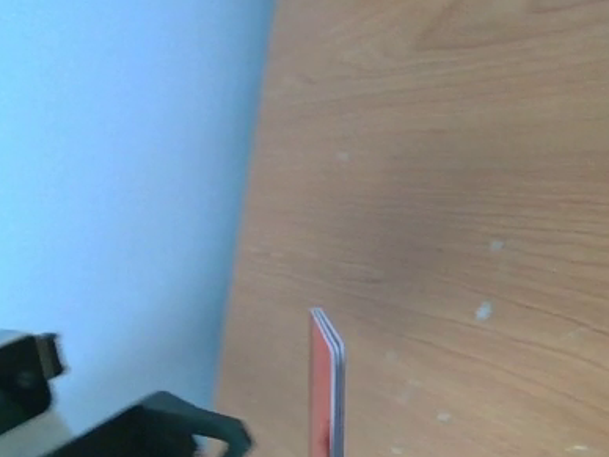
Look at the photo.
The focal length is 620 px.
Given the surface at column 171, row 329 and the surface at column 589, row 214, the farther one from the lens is the surface at column 171, row 329.
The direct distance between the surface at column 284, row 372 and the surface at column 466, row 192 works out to 27.4 centimetres.
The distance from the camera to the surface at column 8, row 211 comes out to 69.5 centimetres.
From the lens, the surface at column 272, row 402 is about 58.2 centimetres away.
